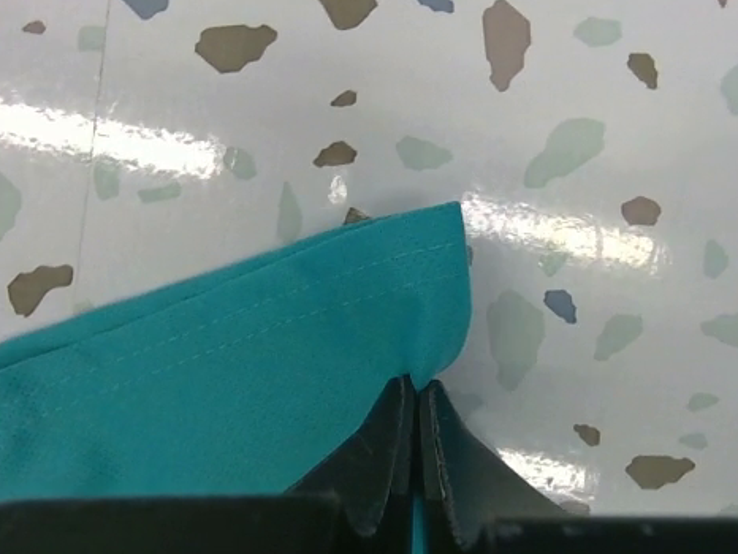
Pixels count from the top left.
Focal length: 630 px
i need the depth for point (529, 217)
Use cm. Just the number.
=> 16.0
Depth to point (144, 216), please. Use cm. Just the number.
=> 16.5
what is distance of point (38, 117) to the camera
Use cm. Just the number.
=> 16.2
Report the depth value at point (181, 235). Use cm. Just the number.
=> 16.5
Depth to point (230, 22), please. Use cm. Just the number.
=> 15.7
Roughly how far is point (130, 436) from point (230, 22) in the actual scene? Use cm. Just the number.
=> 11.0
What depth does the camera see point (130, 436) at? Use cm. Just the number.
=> 17.1
